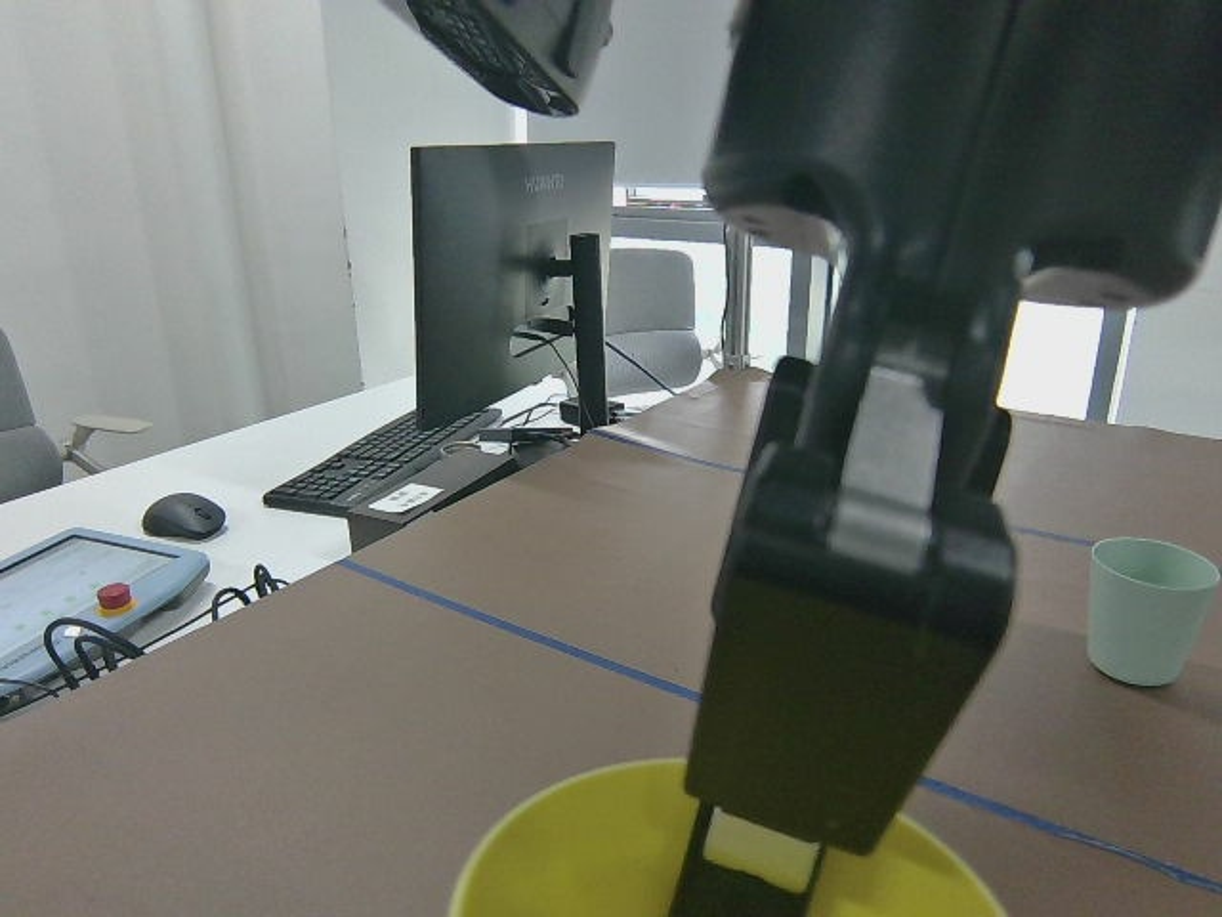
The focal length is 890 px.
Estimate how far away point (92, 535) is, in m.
1.024
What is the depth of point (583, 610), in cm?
71.9
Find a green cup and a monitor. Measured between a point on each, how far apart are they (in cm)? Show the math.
Green cup: pixel (1152, 587), depth: about 58.4 cm
Monitor: pixel (499, 211), depth: about 107.1 cm
Offset across the image: about 62.6 cm
Depth offset = 107.1 - 58.4 = 48.7 cm
Total distance = sqrt(offset across the image^2 + depth offset^2) = sqrt(62.6^2 + 48.7^2) = 79.3 cm
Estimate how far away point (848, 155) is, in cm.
11.9
